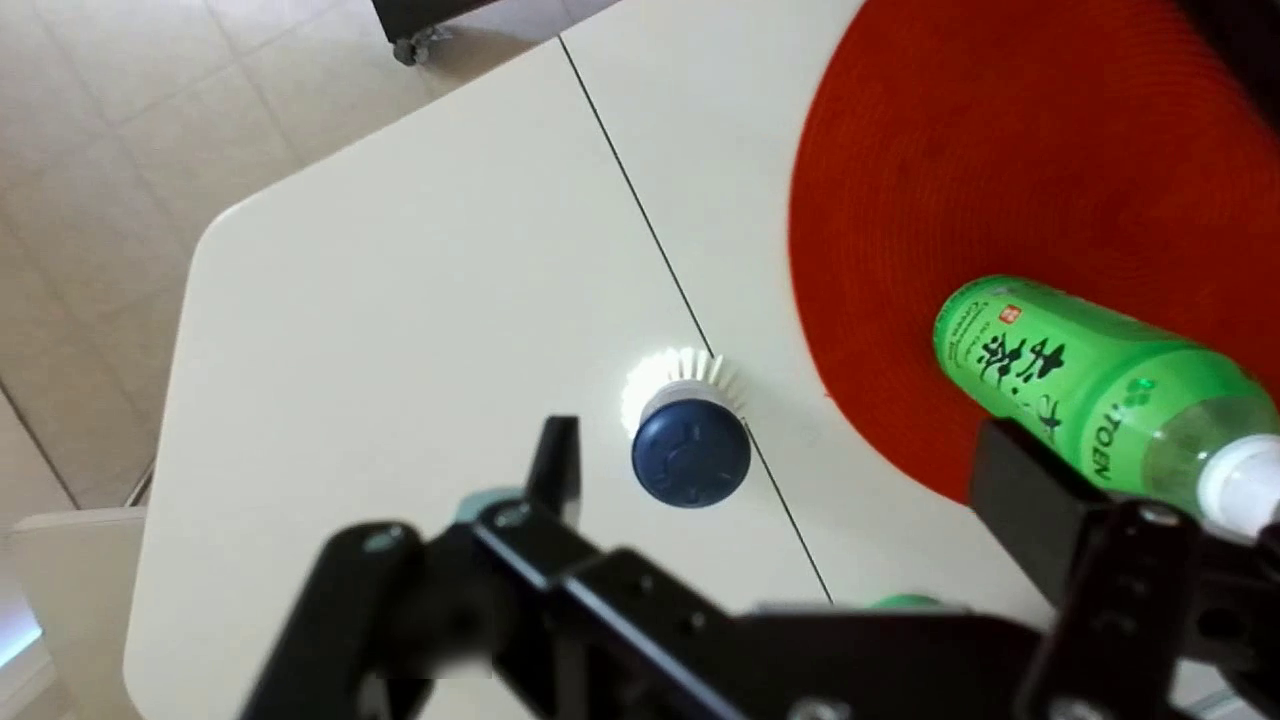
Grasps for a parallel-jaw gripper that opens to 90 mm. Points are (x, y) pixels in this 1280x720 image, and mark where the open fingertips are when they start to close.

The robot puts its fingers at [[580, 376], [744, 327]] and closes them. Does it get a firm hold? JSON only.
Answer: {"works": false, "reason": "misses"}

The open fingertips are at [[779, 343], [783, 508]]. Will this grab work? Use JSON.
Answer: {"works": false, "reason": "misses"}

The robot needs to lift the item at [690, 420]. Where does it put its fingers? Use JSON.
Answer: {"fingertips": [[612, 441], [766, 433]]}

